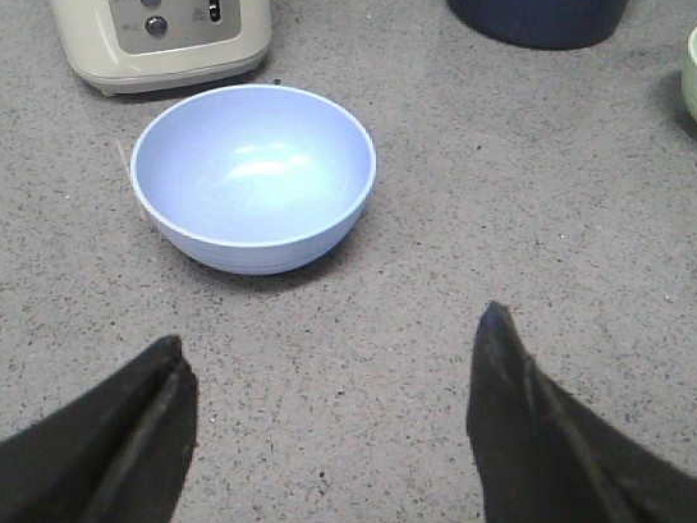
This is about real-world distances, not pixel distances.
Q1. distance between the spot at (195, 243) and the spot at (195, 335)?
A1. Approx. 55 millimeters.

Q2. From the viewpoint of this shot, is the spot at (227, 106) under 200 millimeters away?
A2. No.

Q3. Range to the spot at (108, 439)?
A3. Approx. 80 millimeters.

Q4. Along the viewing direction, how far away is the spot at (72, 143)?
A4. Approx. 431 millimeters.

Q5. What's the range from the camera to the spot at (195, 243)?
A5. Approx. 312 millimeters.

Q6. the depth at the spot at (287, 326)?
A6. Approx. 343 millimeters.

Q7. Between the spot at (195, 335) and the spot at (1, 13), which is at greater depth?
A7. The spot at (1, 13).

